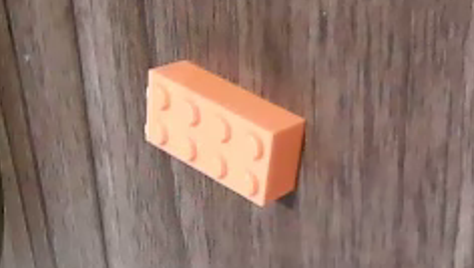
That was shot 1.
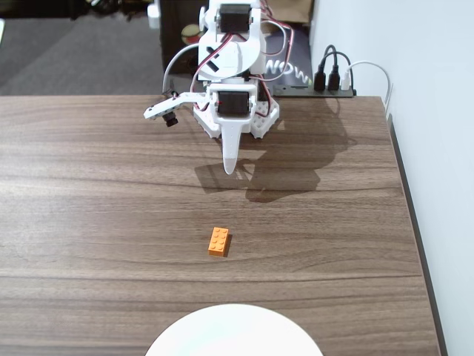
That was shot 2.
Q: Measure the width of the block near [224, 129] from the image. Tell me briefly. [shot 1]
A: To fit around the block near [224, 129], the fingers should spread 2.0 centimetres.
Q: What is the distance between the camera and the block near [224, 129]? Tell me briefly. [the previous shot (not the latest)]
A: The block near [224, 129] has a depth from the camera of 14.2 centimetres.
